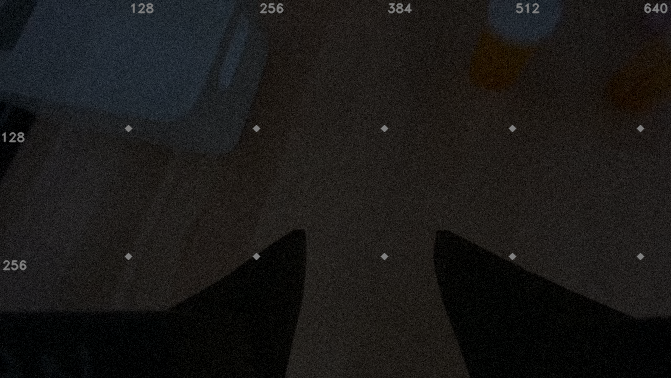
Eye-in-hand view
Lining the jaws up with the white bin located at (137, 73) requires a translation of 199 mm left and 52 mm up.
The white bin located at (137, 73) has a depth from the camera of 314 mm.
